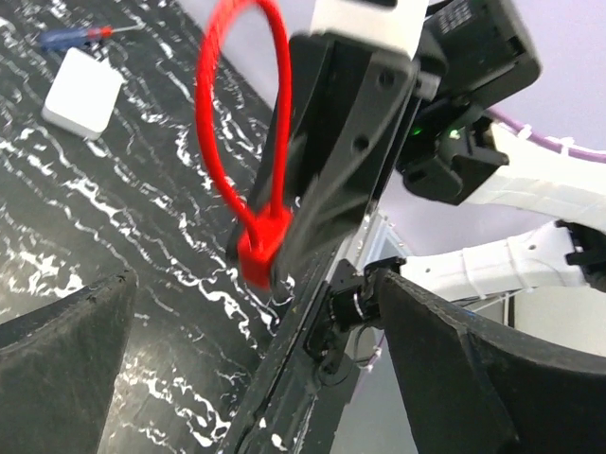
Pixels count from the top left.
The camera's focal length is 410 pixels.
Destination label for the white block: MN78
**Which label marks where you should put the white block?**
MN78

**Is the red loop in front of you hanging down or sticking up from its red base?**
sticking up

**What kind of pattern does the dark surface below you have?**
white marble-like veins and speckles

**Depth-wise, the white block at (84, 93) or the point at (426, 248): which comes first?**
white block at (84, 93)

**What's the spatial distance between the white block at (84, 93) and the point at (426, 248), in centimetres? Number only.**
71.4

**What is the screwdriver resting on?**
a dark marbled surface

